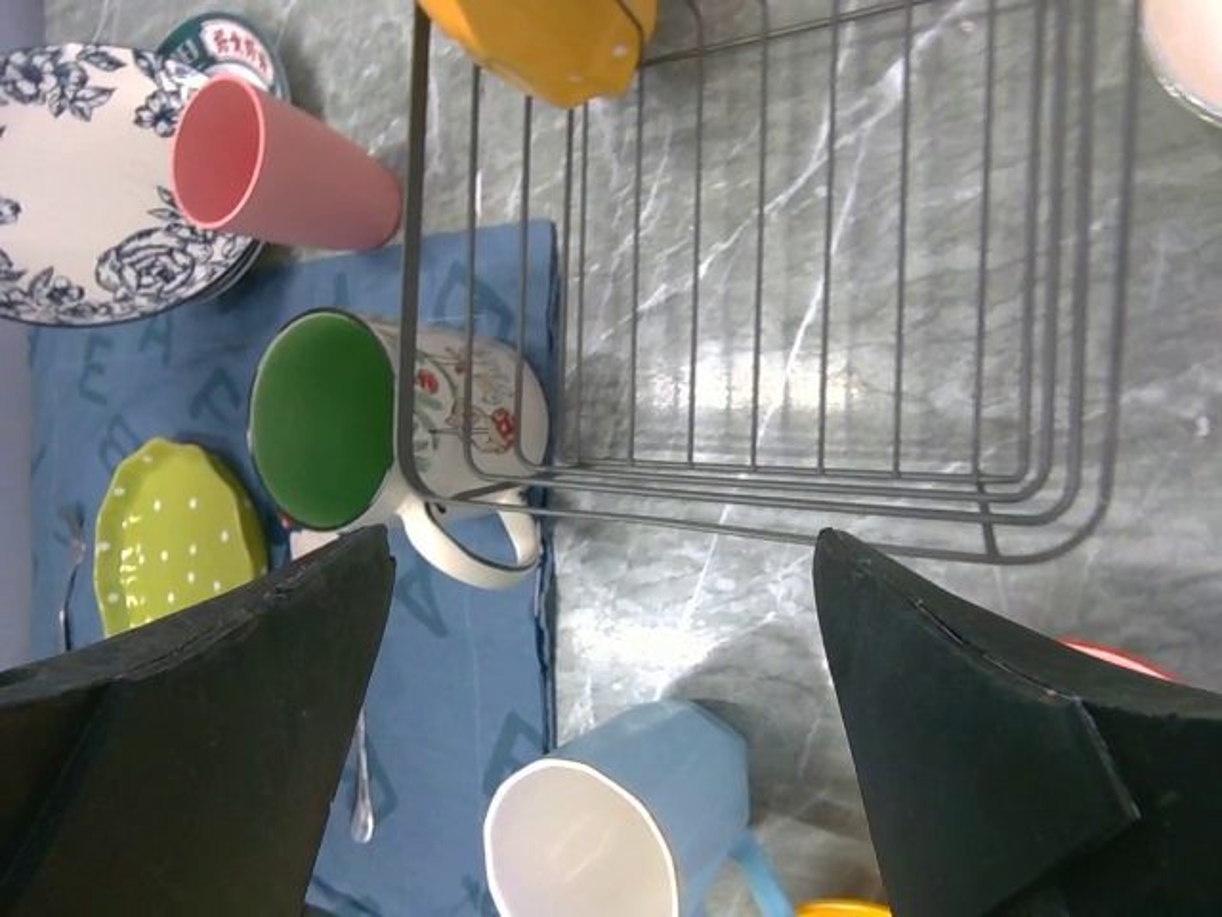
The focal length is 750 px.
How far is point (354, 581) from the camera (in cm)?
13.0
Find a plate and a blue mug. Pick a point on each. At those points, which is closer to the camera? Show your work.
Plate: at (100, 247), depth: about 48.7 cm
Blue mug: at (621, 826), depth: about 31.3 cm
Compare the depths: 31.3 < 48.7
Closer to the camera: blue mug
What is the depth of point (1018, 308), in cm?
30.1
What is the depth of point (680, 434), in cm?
37.1
